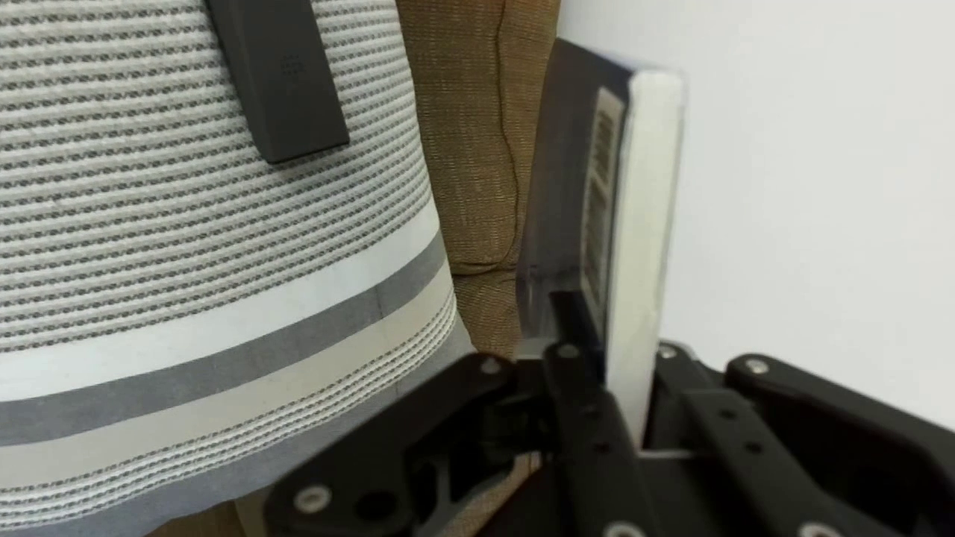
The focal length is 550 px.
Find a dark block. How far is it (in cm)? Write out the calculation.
Location: (286, 83)
Opposite edges: (234, 84), (326, 57)
Apparent span = √((326 - 234)² + (84 - 57)²) = 96 px
Real span ≈ 4.4 cm
Depth = focal length · real span / apparent span = 550 · 4.4 / 96 = 25.2 cm
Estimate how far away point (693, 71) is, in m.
0.63
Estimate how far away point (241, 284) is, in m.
0.27
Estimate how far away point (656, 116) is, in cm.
10.1
